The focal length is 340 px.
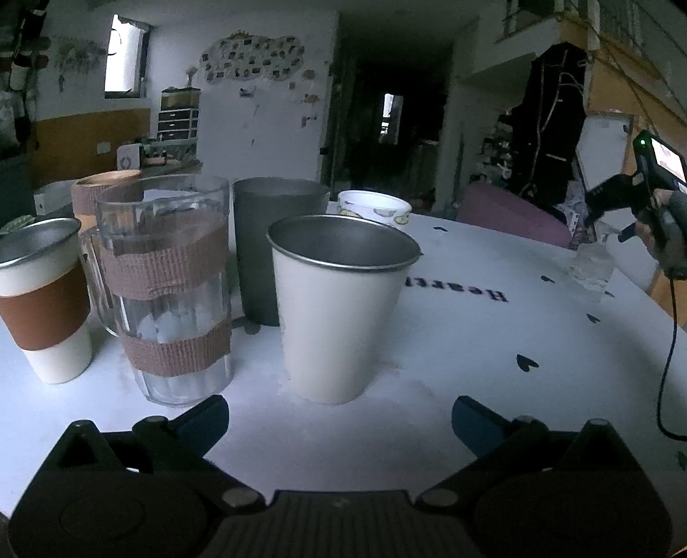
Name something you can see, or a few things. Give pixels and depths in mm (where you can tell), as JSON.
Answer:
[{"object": "ribbed clear glass pitcher", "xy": [168, 287]}, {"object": "white metal-rimmed tumbler", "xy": [341, 315], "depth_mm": 160}, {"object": "dark grey tumbler", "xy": [255, 249], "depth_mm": 234}, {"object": "rust sleeve", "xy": [41, 301]}]

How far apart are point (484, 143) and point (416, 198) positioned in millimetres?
1091

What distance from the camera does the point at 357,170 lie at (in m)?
4.159

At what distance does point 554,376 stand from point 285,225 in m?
0.252

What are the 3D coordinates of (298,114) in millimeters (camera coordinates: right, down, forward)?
(-358, -1352, 2521)

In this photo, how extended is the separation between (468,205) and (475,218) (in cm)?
11.5

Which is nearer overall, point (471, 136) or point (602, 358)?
point (602, 358)

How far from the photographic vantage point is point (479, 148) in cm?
227.8

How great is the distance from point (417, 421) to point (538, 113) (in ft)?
4.167

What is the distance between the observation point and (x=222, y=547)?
0.037m

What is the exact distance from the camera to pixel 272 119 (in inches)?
99.92

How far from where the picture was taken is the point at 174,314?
15.1cm

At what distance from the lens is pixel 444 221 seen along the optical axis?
2.139ft

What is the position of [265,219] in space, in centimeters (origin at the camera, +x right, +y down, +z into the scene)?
(-5.2, -4.0, 22.0)

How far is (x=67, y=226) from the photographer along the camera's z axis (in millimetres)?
172

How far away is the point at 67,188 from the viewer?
4.265ft

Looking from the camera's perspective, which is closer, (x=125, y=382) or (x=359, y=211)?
(x=125, y=382)

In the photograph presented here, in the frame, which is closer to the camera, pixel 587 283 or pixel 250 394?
pixel 250 394
